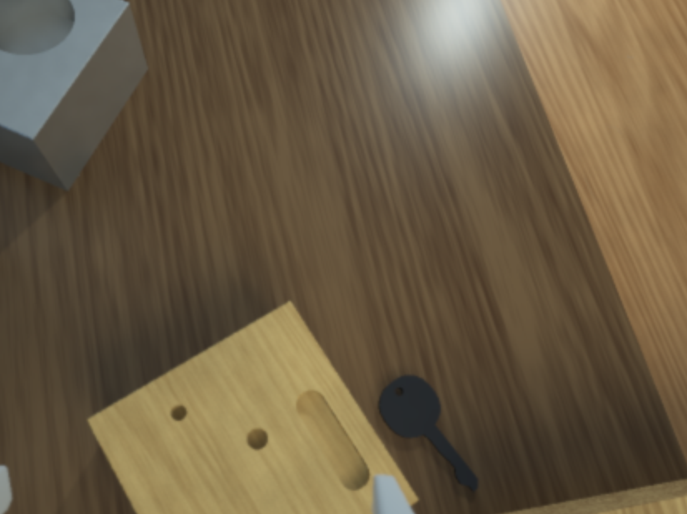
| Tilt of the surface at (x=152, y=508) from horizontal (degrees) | 0 |
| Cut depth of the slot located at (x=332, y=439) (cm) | 0.5 |
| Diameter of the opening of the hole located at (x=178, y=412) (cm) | 0.6 |
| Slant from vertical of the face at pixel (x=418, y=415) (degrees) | 90 |
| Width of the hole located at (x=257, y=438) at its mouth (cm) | 0.8 |
